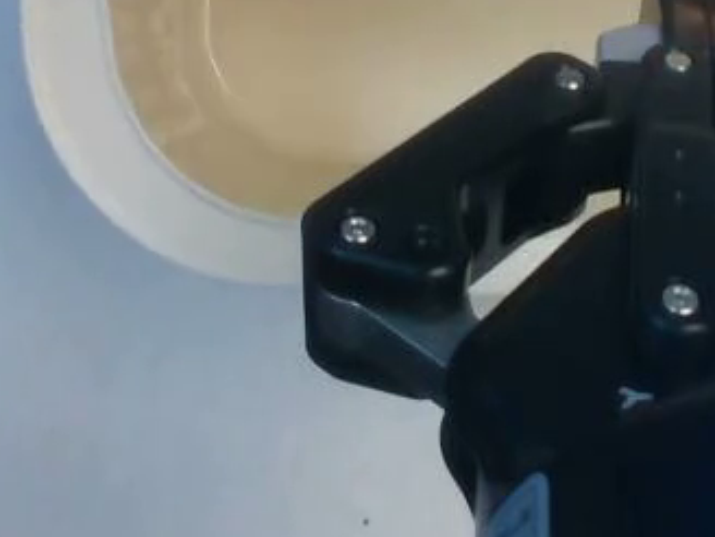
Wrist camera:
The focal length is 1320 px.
- how far point x=186, y=49 from point x=149, y=252
Report lengths in millimeters.
- 84 mm.
- From the camera's point of view, is point x=197, y=391 or point x=151, y=228 farther away?
- Point x=197, y=391.
- Need depth of point x=149, y=252 from the camera. Report lengths in millimeters.
- 531 mm.
- which one closer to camera, point x=188, y=258 or point x=186, y=49?
- Point x=188, y=258.
- Please tell me the depth of point x=214, y=411 as seen from the camera. Report lengths in millimeters.
- 540 mm.
- Estimate how far from the lens point x=79, y=359 is. Report lengths in millimeters.
- 542 mm.
